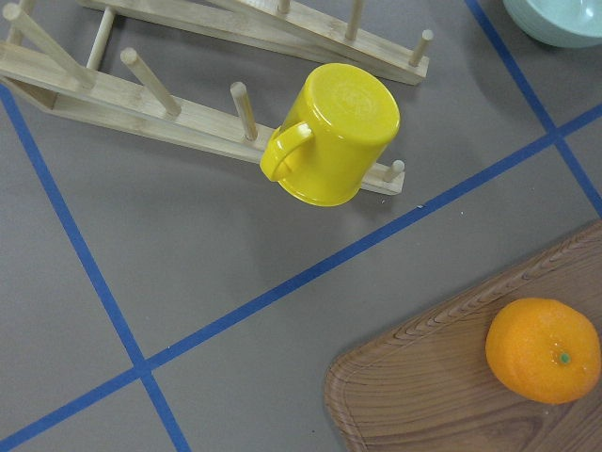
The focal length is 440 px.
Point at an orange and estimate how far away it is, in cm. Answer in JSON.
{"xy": [544, 350], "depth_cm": 29.3}
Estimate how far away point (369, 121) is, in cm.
26.7
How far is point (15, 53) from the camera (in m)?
0.285
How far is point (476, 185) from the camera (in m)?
0.374
